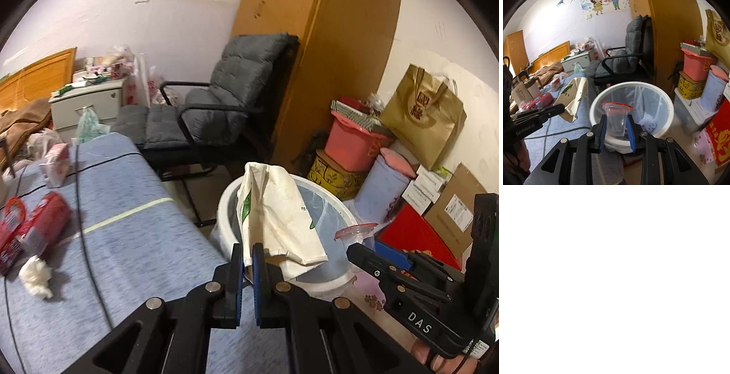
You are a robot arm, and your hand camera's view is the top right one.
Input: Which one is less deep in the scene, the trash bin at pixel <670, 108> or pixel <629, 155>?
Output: trash bin at pixel <670, 108>
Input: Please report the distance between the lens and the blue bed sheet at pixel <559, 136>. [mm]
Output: 184
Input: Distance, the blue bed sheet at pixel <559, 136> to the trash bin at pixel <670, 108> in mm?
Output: 311
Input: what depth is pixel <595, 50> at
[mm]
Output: 1083
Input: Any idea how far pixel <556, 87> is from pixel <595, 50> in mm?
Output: 896
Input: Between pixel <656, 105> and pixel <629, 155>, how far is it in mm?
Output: 262
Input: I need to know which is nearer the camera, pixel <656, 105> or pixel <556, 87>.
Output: pixel <656, 105>
